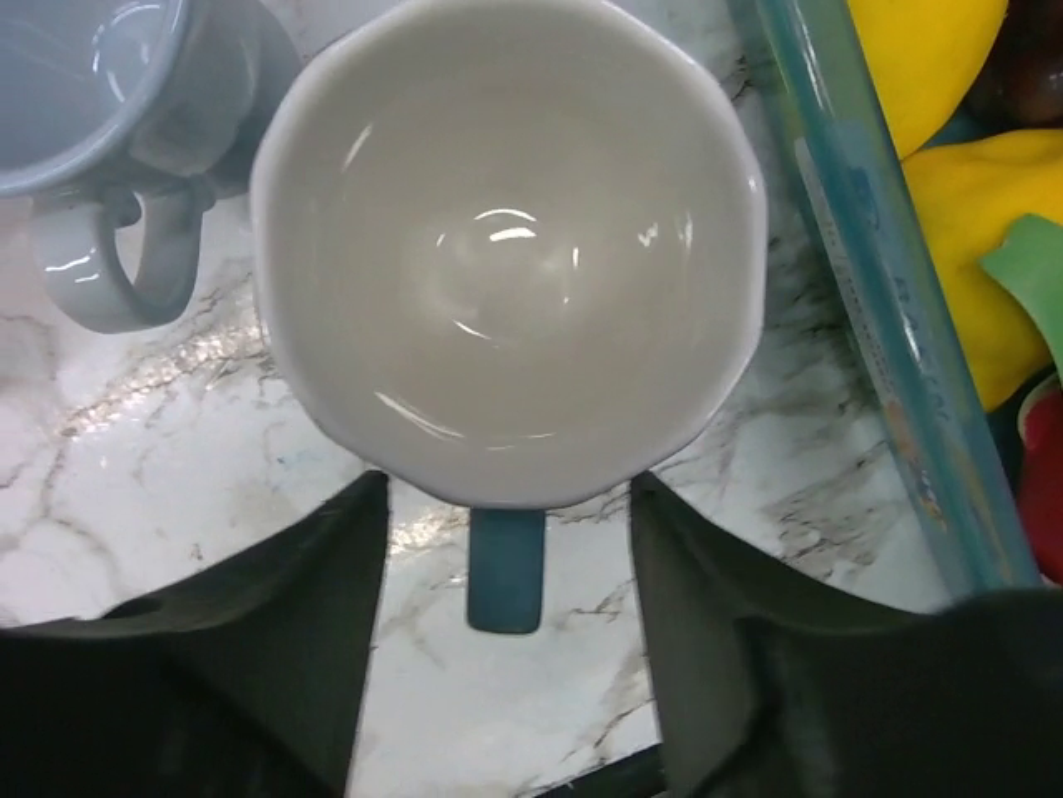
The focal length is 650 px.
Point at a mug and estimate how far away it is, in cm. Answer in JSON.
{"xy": [510, 203], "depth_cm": 11.7}
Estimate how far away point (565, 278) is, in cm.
11.9
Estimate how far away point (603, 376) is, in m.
0.115
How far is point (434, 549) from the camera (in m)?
0.228
